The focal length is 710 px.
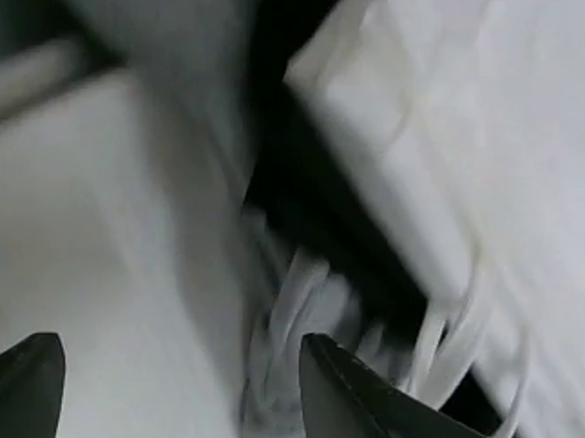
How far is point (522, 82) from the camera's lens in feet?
0.643

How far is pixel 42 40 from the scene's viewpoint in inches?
7.44

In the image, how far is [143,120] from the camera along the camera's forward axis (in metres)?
0.181

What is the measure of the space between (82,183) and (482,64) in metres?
0.104

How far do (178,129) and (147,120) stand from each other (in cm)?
1.0

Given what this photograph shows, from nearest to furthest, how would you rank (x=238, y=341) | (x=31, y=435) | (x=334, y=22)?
(x=31, y=435) → (x=334, y=22) → (x=238, y=341)

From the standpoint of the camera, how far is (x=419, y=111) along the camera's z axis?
17.3 cm

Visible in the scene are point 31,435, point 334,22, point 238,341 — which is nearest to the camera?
point 31,435

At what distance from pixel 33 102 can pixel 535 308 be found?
14.4cm

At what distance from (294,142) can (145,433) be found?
0.086 metres

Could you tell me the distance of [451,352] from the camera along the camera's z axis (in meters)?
0.188

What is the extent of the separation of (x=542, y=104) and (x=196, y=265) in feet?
0.338

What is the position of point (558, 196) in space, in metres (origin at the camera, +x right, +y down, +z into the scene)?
(0.073, -0.006, 0.208)

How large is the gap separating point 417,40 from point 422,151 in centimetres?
2.6

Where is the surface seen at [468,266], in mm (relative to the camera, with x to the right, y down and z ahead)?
(43, 12, 184)

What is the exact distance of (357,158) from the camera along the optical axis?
164mm

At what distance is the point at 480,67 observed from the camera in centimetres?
18.6

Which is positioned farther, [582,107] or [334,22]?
[582,107]

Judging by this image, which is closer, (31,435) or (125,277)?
(31,435)

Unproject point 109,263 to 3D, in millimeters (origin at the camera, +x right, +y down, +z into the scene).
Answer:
(-46, 11, 173)

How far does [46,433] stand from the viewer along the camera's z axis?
0.131 meters

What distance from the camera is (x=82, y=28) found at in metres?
0.185
